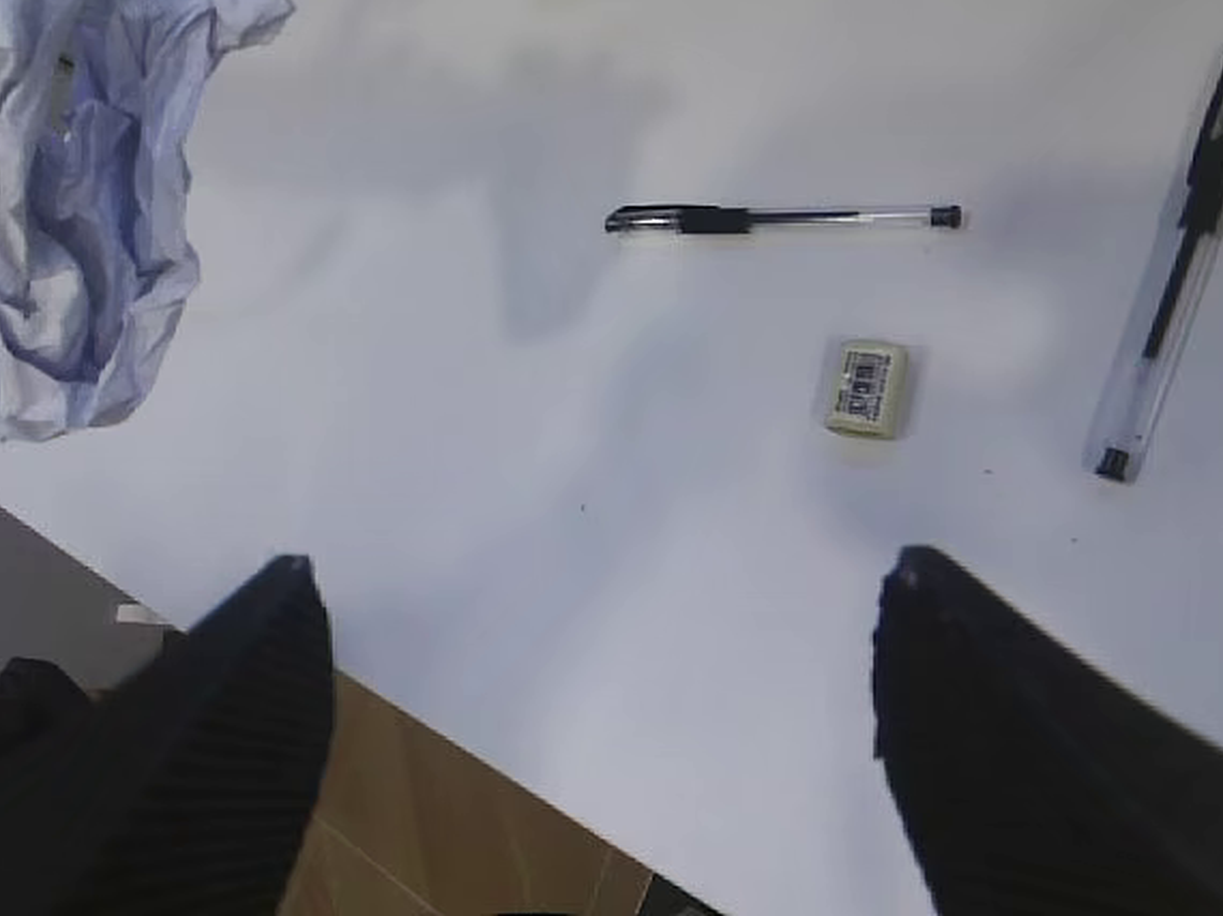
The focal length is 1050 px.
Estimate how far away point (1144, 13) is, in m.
0.368
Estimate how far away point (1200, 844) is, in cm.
6.5
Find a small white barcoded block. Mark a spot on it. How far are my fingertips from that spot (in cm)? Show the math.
Where the fingertips would meet: pixel (594, 581), depth ≈ 12.1 cm
Small white barcoded block: pixel (870, 385), depth ≈ 36.6 cm
Forward = object depth - fingertip depth = 36.6 - 12.1 = 24.5 cm
Right of the fingertips ≈ 9.4 cm
Down from the fingertips ≈ -1.7 cm
Straight-line distance = sqrt(forward^2 + right^2 + down^2) = sqrt(24.5^2 + 9.4^2 + (-1.7)^2) = 26.3 cm
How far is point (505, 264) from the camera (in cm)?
50.1
